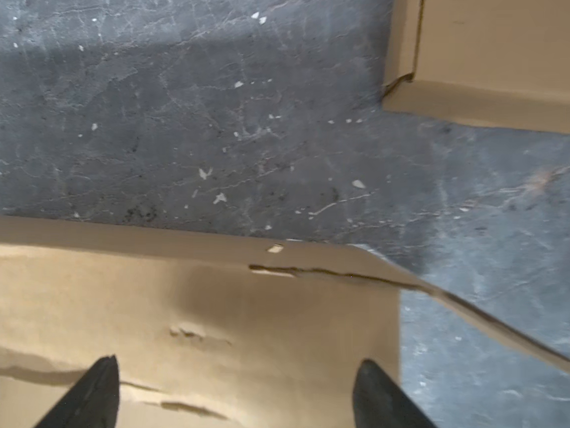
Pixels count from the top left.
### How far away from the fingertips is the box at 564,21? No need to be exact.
0.25 meters

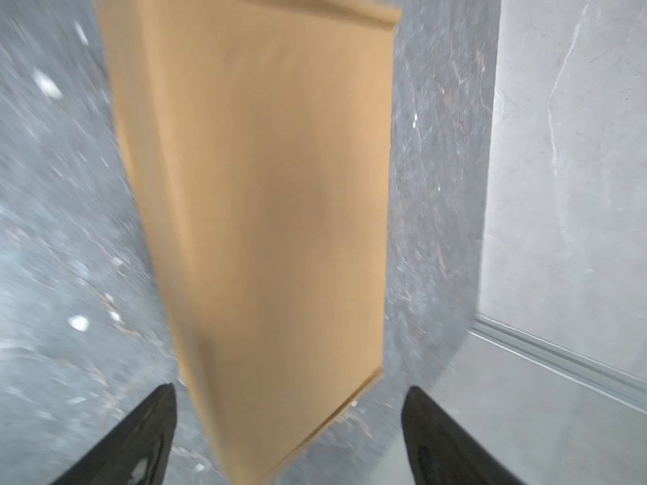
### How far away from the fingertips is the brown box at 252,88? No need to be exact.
0.12 meters

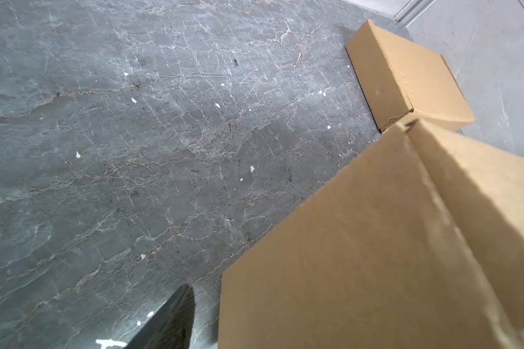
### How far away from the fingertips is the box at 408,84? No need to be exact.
0.38 meters

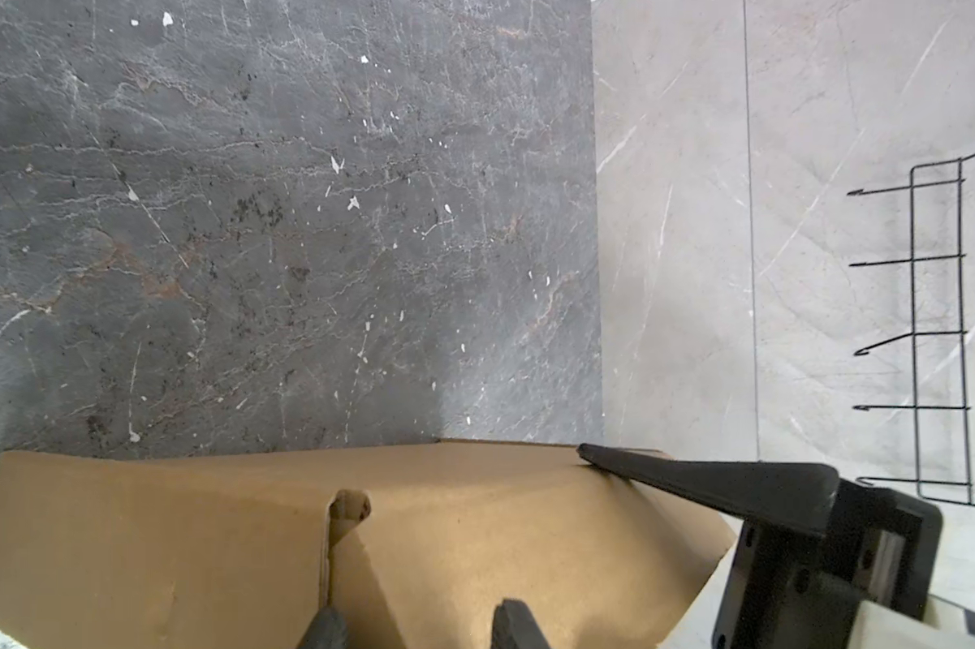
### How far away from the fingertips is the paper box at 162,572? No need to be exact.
0.07 meters

